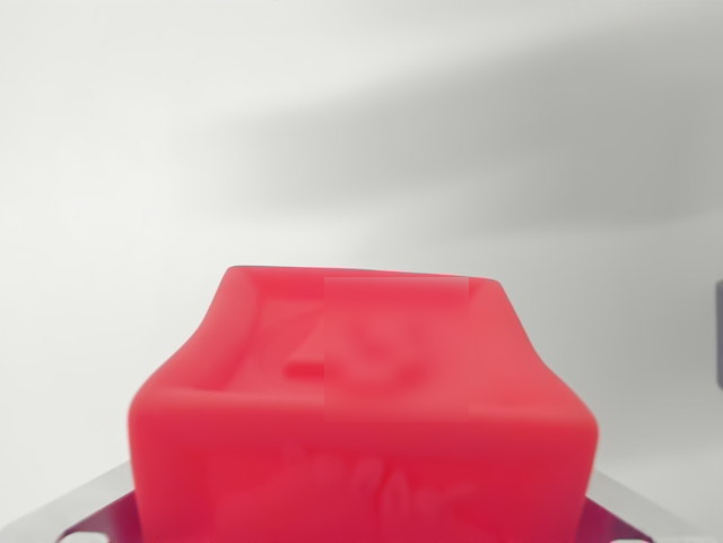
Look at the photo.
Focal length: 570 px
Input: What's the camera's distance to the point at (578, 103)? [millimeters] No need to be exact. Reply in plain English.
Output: The point at (578, 103) sits about 242 mm away.
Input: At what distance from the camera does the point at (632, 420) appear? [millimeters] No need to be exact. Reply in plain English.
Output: Looks like 284 mm.
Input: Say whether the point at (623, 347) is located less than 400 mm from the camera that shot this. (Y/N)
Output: Y
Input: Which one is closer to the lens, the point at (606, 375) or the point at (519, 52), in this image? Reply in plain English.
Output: The point at (519, 52).
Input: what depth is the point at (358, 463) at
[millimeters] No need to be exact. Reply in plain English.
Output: The depth is 70 mm.
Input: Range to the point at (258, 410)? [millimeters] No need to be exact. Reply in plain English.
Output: I'd estimate 68 mm.
